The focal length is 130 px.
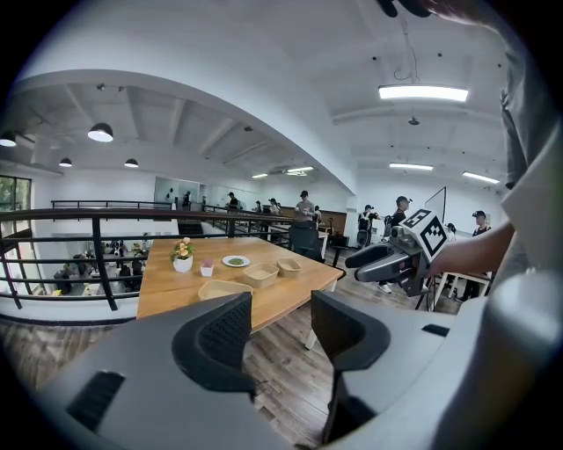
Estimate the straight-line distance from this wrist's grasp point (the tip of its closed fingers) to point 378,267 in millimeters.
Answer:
176

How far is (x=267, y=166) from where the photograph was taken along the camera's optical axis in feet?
19.37

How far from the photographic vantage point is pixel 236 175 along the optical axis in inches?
226.72

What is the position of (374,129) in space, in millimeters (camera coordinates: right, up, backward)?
(2296, 2407, -2419)

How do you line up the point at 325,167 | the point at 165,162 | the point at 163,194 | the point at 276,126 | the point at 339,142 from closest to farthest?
1. the point at 276,126
2. the point at 325,167
3. the point at 339,142
4. the point at 165,162
5. the point at 163,194

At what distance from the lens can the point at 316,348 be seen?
89.6cm

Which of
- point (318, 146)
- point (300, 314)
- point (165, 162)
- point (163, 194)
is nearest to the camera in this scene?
point (300, 314)

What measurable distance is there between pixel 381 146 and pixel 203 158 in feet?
22.66

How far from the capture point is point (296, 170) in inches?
217.56

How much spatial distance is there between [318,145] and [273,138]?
110.9cm

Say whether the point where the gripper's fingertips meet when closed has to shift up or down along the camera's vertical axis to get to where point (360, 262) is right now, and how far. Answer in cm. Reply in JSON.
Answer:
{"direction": "down", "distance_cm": 2.4}

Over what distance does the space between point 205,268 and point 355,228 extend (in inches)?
201.43

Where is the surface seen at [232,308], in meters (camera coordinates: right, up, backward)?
(-0.030, -0.050, -0.072)

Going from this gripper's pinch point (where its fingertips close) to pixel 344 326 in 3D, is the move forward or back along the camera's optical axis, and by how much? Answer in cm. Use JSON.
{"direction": "back", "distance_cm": 5.5}

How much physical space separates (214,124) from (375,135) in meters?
4.59

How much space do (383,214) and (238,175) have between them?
6.20 m

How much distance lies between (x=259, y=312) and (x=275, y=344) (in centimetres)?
93.3

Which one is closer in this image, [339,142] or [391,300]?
[391,300]

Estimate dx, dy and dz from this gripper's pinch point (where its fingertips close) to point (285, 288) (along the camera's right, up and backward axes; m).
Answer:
(0.011, -0.217, -0.437)

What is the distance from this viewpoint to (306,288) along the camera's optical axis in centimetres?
56.7

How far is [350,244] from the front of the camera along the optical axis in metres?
4.60

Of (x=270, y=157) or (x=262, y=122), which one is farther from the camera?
(x=270, y=157)

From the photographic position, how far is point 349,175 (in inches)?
154.70

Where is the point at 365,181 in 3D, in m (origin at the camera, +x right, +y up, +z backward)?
(3.258, 1.763, -4.459)

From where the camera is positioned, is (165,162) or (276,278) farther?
(165,162)

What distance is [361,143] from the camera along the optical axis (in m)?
3.14

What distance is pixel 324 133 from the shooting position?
2555 mm
